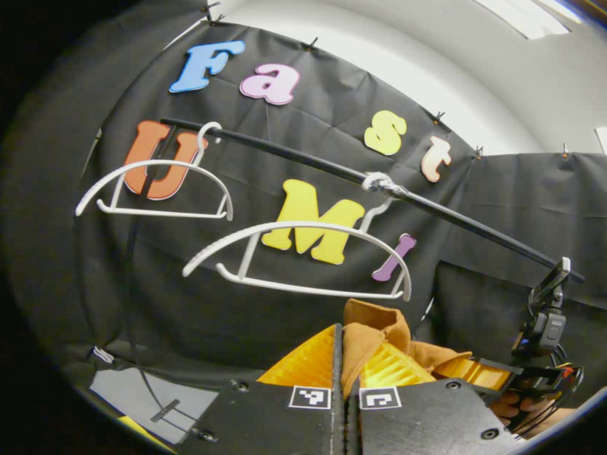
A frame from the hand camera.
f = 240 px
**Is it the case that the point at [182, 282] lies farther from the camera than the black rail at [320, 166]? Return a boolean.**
true

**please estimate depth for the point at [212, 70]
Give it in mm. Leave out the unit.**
627

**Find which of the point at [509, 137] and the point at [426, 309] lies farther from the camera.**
point at [509, 137]

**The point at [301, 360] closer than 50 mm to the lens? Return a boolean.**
false

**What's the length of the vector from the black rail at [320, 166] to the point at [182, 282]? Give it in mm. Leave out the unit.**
696

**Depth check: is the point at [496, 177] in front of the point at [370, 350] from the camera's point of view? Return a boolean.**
false

